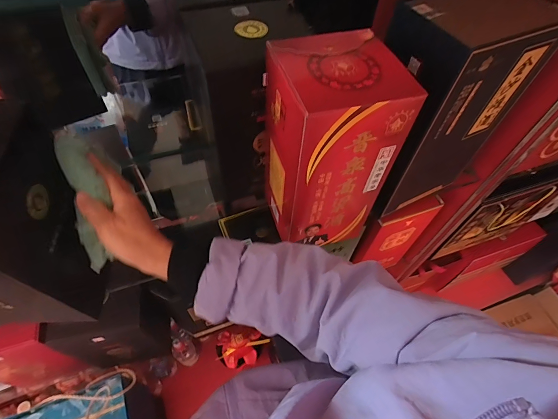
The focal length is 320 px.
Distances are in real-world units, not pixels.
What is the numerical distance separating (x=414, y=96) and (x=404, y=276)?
0.864 metres

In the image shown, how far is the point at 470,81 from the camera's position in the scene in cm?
35.5

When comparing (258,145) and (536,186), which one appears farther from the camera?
(536,186)

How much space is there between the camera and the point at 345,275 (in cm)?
32.1

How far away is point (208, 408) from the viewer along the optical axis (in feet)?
1.022

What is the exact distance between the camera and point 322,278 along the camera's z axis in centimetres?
32.5

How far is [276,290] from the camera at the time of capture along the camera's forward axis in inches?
12.94

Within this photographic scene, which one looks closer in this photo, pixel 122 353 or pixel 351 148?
pixel 351 148

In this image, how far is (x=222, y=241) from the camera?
1.168ft

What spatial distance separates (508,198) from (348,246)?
1.362 ft

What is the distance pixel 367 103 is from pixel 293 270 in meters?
0.182

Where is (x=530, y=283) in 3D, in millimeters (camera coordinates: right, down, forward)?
(1103, 324, 1425)

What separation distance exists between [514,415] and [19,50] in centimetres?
70.4

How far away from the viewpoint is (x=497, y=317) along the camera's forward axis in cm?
150.1

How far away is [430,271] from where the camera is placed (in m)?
1.096

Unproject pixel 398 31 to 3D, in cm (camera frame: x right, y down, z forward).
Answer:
(13.8, -20.6, 37.7)

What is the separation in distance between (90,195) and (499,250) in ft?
4.104

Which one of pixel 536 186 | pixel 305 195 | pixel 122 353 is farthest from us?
pixel 536 186

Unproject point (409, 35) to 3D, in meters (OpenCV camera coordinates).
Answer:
(0.148, -0.196, 0.366)

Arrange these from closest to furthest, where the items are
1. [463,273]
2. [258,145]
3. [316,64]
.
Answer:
1. [316,64]
2. [258,145]
3. [463,273]

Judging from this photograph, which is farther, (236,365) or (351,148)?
(236,365)

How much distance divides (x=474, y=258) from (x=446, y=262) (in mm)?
87

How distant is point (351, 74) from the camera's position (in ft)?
1.051
